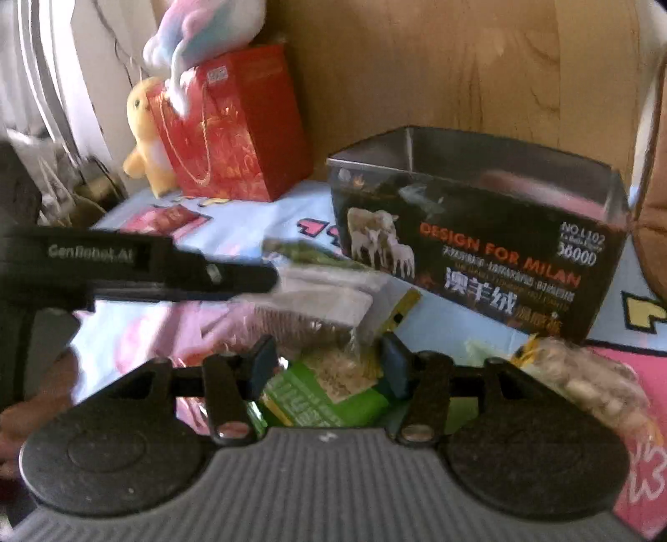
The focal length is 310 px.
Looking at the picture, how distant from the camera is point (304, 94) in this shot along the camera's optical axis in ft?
1.210

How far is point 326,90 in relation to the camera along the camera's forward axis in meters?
0.350

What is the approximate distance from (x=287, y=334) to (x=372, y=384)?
4.9 cm

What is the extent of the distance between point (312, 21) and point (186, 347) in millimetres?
378

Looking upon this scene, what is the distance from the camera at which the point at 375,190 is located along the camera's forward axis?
0.191m

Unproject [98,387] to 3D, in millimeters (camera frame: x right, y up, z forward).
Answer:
(-178, -93, 180)

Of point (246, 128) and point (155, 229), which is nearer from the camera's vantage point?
point (246, 128)

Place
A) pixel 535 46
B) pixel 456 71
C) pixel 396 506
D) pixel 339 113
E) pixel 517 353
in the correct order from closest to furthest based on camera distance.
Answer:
1. pixel 396 506
2. pixel 517 353
3. pixel 535 46
4. pixel 456 71
5. pixel 339 113

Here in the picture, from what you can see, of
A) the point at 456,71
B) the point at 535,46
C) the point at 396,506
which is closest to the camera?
the point at 396,506

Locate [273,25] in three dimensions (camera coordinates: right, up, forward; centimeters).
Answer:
(-7.1, 32.6, 31.8)

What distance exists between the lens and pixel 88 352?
21.4cm

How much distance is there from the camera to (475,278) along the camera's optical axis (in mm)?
167

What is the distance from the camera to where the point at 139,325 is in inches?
9.10

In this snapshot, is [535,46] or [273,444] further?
[535,46]

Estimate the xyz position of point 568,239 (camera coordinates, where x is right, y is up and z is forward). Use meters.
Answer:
(0.113, 0.013, 0.112)

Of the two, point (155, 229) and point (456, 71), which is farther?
point (155, 229)

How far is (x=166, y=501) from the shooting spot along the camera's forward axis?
0.112 ft

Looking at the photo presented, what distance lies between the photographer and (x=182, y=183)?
0.443 m

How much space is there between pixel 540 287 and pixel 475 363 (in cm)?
5.5

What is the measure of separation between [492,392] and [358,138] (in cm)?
36.2

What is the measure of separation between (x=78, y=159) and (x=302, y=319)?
1.011m

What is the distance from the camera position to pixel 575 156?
0.170 m

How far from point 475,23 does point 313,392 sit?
332 millimetres
